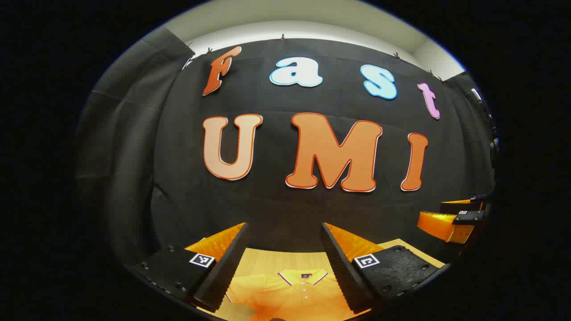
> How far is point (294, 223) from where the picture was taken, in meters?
0.553 m
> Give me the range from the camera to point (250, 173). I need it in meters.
0.558 m
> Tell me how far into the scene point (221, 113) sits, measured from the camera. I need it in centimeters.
56.6 cm
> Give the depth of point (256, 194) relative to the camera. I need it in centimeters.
55.8 cm
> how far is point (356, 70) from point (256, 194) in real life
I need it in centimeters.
79.9 cm
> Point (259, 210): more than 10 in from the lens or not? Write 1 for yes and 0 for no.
1
